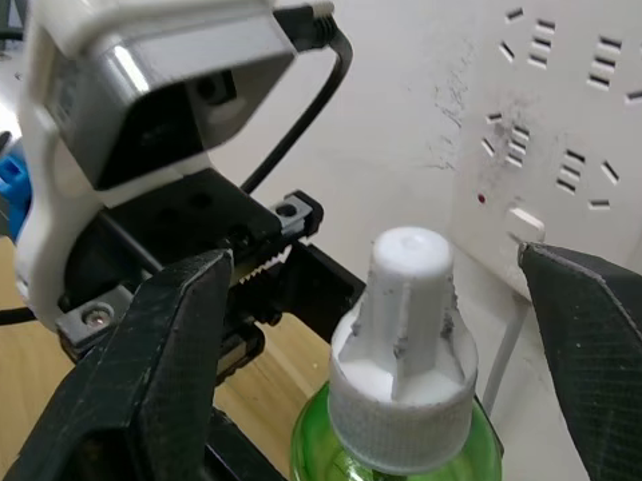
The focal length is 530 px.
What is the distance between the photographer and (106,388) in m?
0.064

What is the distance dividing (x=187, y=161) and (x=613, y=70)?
0.143m

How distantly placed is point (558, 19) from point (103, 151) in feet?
0.525

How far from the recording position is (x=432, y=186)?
11.85 inches

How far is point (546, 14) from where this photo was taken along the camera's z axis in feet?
0.598

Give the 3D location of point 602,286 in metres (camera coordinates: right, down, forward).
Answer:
(0.042, 0.007, 0.077)

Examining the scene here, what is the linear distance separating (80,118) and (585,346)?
0.102m

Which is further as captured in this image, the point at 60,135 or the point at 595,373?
the point at 60,135

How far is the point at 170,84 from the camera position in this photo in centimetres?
9.4

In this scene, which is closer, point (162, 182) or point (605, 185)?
point (162, 182)

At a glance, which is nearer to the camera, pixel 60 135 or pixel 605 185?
pixel 60 135

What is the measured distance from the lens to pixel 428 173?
11.83 inches

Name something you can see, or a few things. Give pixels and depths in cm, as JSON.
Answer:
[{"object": "white cap", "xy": [404, 317], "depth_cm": 8.6}]

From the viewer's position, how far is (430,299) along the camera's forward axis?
85 mm

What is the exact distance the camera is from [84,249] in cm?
14.2

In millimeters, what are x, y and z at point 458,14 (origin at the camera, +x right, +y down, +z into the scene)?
(67, -110, 246)

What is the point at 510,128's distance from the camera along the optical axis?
21.3cm

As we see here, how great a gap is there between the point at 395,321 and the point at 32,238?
0.101 m
